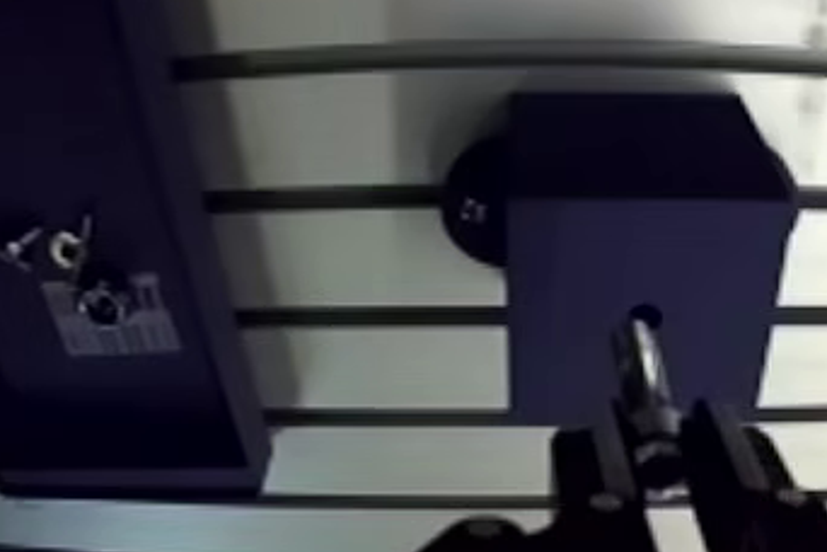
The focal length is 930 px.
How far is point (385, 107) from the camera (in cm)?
28.9
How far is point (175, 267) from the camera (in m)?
0.320
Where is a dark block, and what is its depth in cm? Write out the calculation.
Location: (654, 204)
Edges: (509, 259), (782, 259)
Span in pixels = 782 - 509 = 273 px
Physical span ≈ 7.2 cm
Depth = focal length × physical span / span in pixels = 930 × 7.2 / 273 = 24.5 cm
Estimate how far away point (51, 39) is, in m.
0.268
